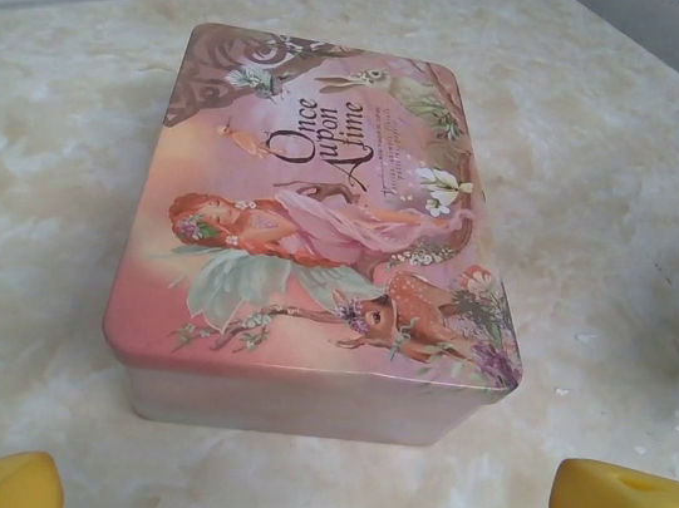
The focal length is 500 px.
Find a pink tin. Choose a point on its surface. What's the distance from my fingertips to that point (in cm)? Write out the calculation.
Where the fingertips would meet: at (306, 482), depth ~ 9.4 cm
Pink tin: at (308, 289), depth ~ 21.8 cm
Ahead = object depth - fingertip depth = 21.8 - 9.4 = 12.4 cm
Right of the fingertips ~ 0.2 cm
Down from the fingertips ~ -4.0 cm
Total distance = sqrt(ahead**2 + right**2 + down**2) = sqrt(12.4**2 + 0.2**2 + (-4.0)**2) = 13.0 cm
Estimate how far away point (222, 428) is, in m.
0.263
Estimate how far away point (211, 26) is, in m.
0.318
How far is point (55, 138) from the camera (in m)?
0.357
